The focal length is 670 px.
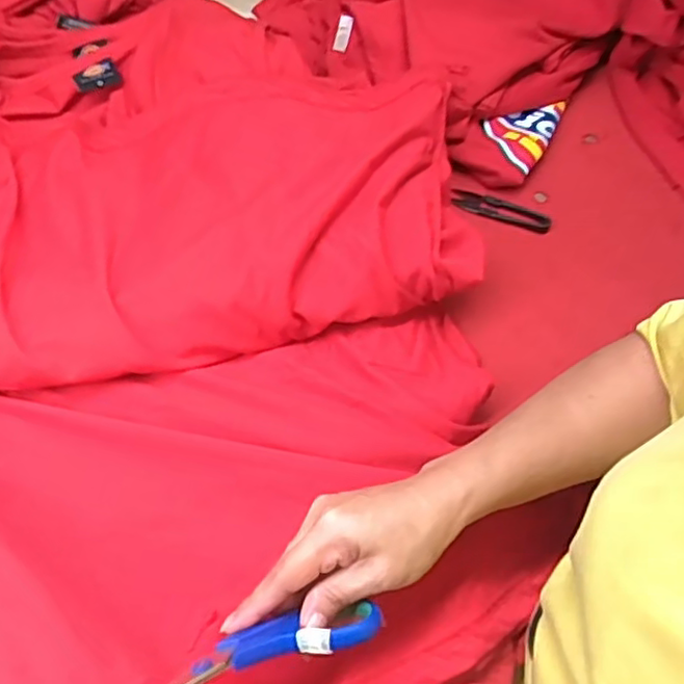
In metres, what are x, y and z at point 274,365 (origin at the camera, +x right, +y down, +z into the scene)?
(-0.052, 0.018, 0.518)

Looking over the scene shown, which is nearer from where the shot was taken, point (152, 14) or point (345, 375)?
point (345, 375)

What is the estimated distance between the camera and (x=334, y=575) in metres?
0.372

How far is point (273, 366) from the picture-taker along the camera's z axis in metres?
0.518

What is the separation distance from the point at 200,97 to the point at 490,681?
19.90 inches

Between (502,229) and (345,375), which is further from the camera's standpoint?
(502,229)

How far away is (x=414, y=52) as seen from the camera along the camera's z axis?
0.606 meters

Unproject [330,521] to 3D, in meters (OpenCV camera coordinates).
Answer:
(-0.007, 0.099, 0.367)

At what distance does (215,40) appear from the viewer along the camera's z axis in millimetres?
583

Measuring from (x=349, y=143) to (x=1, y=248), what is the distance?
0.947 ft

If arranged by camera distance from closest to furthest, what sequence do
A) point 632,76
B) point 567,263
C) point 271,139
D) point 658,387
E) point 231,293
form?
point 658,387 → point 231,293 → point 271,139 → point 567,263 → point 632,76

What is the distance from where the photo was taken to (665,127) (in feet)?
2.218

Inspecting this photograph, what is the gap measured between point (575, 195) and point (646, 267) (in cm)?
9.8

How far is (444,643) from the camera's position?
42.2cm

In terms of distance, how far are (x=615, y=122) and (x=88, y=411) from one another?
585 millimetres

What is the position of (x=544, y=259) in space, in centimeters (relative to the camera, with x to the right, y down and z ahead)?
(18.6, -7.6, 61.3)

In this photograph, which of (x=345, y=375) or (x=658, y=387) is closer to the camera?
(x=658, y=387)

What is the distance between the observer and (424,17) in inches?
24.52

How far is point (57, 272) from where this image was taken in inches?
19.80

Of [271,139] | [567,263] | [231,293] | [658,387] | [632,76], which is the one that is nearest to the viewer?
[658,387]

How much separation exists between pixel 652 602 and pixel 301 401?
0.274 meters

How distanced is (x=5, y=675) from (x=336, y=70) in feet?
1.900

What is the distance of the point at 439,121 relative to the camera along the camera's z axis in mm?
569
